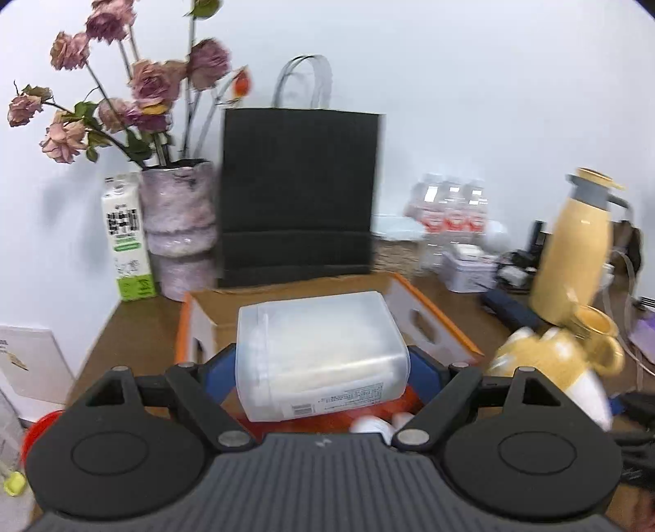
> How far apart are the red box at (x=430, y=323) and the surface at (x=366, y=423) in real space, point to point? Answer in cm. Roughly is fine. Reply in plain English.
The red box at (x=430, y=323) and the surface at (x=366, y=423) are 19 centimeters apart.
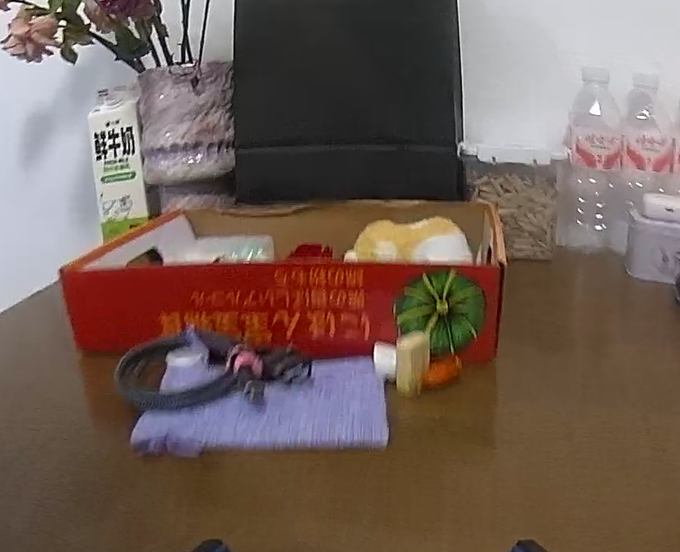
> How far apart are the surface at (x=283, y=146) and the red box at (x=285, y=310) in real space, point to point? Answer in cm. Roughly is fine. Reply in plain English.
The surface at (x=283, y=146) and the red box at (x=285, y=310) are 32 centimeters apart.
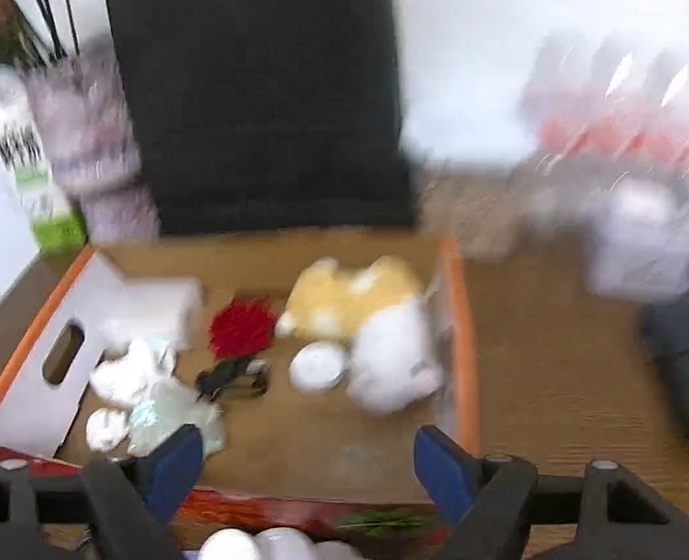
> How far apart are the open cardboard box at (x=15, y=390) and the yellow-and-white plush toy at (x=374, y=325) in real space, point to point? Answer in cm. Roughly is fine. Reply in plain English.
The open cardboard box at (x=15, y=390) and the yellow-and-white plush toy at (x=374, y=325) are 28 centimeters apart.
